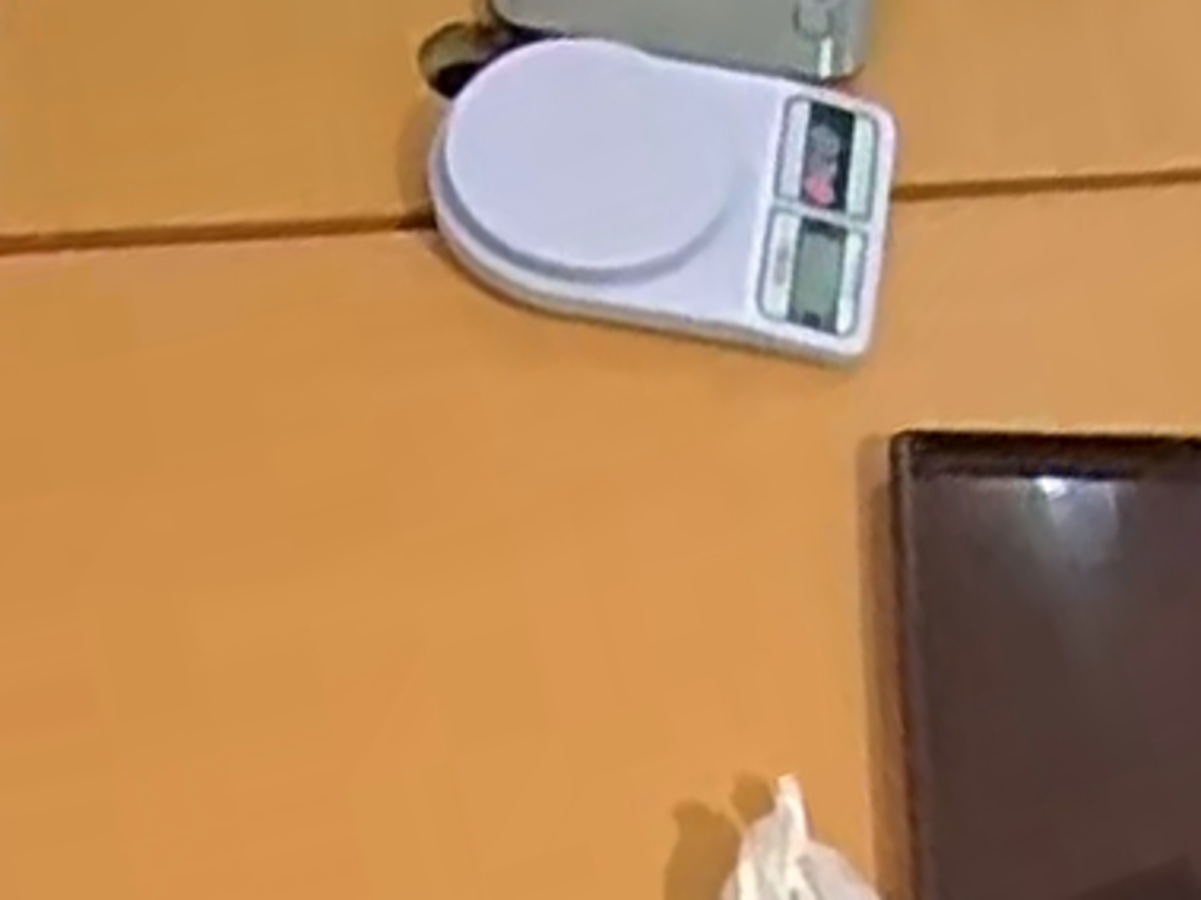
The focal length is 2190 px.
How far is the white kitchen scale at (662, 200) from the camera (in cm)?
96.8
